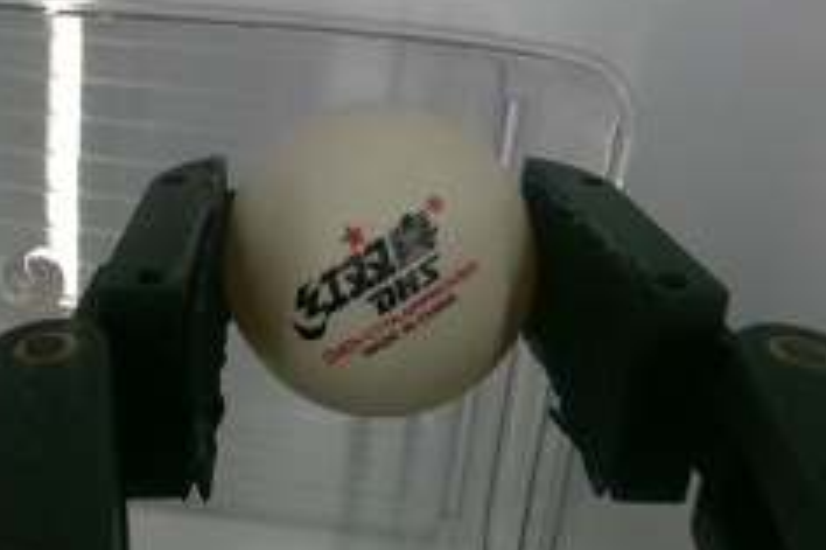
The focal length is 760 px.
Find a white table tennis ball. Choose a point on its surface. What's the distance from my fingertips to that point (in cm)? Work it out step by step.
Where the fingertips would meet: pixel (377, 215), depth: about 11.2 cm
White table tennis ball: pixel (376, 229), depth: about 8.3 cm
Forward = object depth - fingertip depth = 8.3 - 11.2 = -2.9 cm
Right of the fingertips: about -0.3 cm
Down from the fingertips: about 0.0 cm
Distance = sqrt(forward^2 + right^2 + down^2) = sqrt((-2.9)^2 + (-0.3)^2 + 0.0^2) = 2.9 cm
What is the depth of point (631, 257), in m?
0.075
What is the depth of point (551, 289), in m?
0.090
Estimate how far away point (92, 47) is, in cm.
19.3
